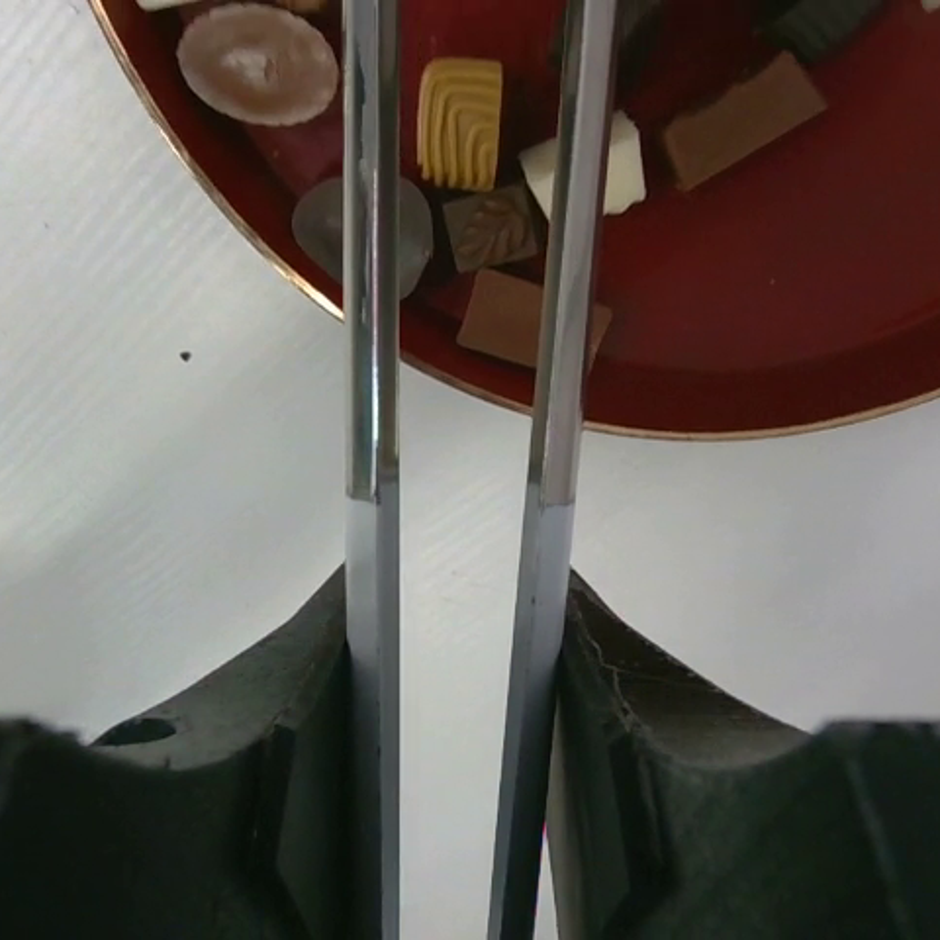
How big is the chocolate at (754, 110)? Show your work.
True span ≈ 3.5 cm
Edges: (670, 161), (807, 79)
Apparent span = √((807 - 670)² + (161 - 79)²) = 160 px
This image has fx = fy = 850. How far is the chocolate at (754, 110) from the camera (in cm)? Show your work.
Depth = focal length × true span / apparent span = 850 × 3.5 / 160 = 18.6 cm
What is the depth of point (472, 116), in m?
0.190
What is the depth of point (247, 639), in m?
0.287
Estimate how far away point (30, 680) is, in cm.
29.4
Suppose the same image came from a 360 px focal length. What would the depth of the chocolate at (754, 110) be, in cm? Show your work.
Depth = focal length × true span / apparent span = 360 × 3.5 / 160 = 7.9 cm
